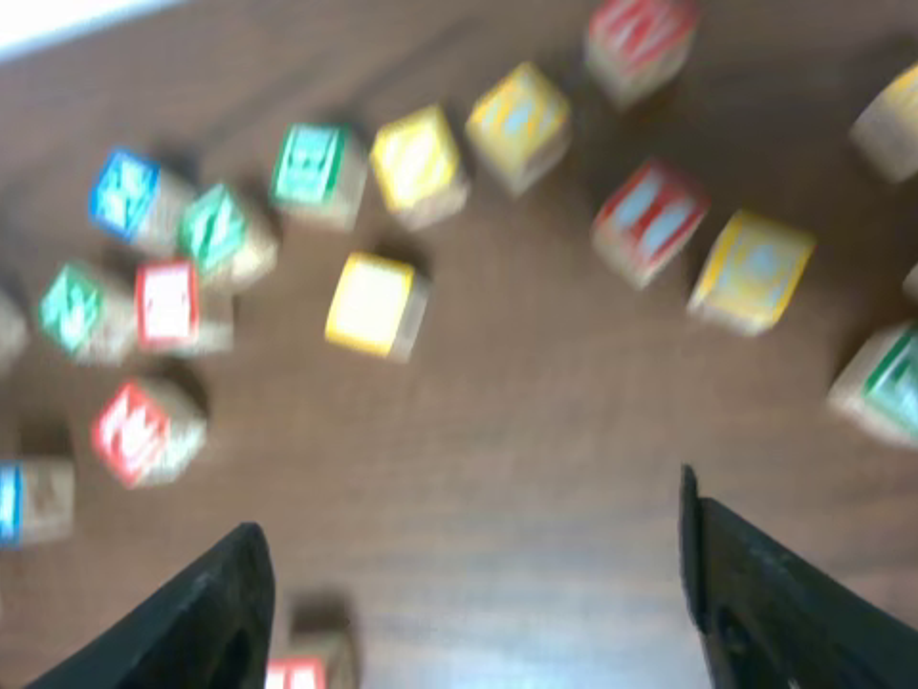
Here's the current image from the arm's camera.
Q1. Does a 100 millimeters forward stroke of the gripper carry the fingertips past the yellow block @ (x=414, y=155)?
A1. No.

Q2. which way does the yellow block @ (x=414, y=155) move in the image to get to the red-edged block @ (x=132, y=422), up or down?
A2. Down.

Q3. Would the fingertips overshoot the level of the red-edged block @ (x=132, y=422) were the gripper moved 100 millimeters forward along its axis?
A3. No.

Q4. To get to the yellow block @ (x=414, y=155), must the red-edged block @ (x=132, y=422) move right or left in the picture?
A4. Right.

